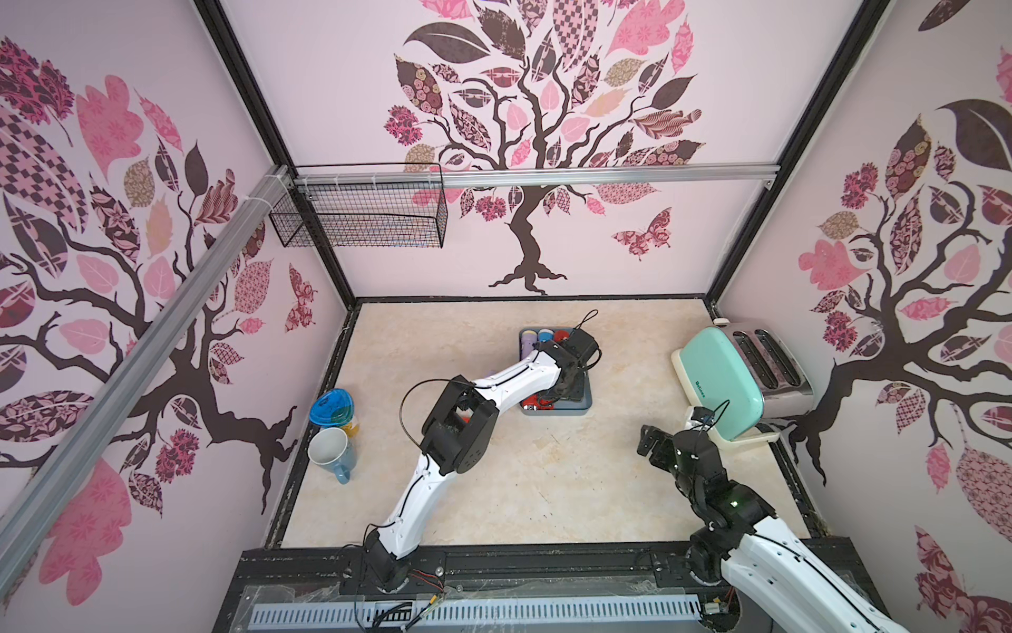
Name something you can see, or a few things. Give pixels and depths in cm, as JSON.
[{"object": "black base rail", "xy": [660, 569], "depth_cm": 74.5}]
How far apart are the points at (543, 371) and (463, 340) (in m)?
0.506
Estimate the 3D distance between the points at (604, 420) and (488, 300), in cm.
53.4
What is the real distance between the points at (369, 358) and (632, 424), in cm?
74.0
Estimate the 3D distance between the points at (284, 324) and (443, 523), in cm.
60.8
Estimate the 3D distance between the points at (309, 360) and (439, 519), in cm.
55.1
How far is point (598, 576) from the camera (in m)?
0.747
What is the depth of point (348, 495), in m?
0.841
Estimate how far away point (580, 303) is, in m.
1.242
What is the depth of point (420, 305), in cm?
124.0
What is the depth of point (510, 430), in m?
0.950
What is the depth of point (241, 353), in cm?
78.0
